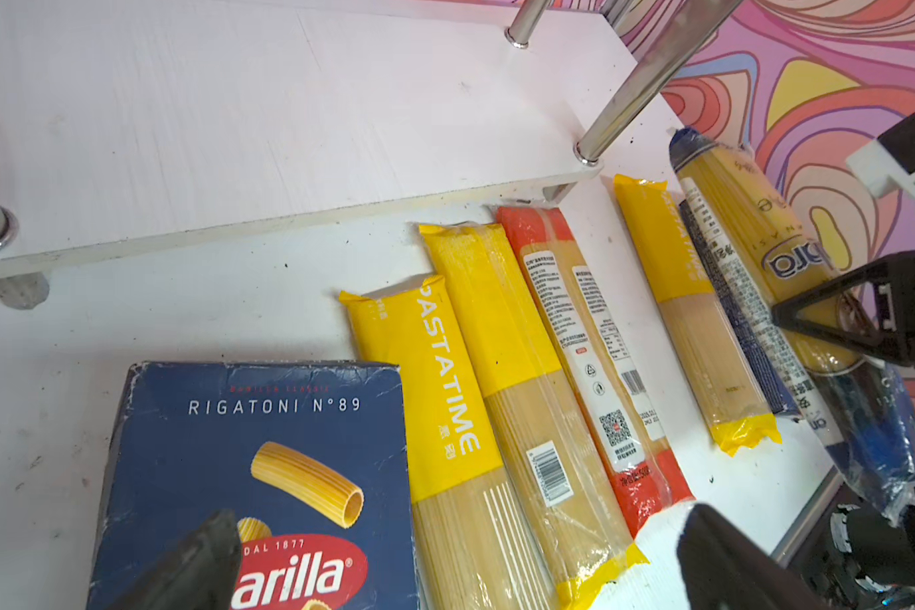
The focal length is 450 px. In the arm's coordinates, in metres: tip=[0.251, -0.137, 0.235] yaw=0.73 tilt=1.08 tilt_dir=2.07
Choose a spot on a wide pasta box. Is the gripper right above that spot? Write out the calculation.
Wide pasta box: at (277, 443)
Going straight down, the gripper lands at: (326, 566)
Offset right in the picture ≈ -0.033 m
Offset up in the picture ≈ 0.053 m
Picture right, in the arm's axes = (cos(yaw), sin(yaw)) = (cos(0.73), sin(0.73)) = (0.745, 0.667)
Picture up, in the arm's axes = (-sin(yaw), cos(yaw)) = (-0.667, 0.745)
Move = offset right × picture right + offset up × picture up = -0.033 × (0.745, 0.667) + 0.053 × (-0.667, 0.745) = (-0.060, 0.017) m
Target = tip + move = (0.251, -0.137) + (-0.060, 0.017) = (0.191, -0.120) m
Distance to move = √((-0.060)² + 0.017²) = 0.062 m
Lined up (within 0.02 m)? 0.062 ≥ 0.02, so no
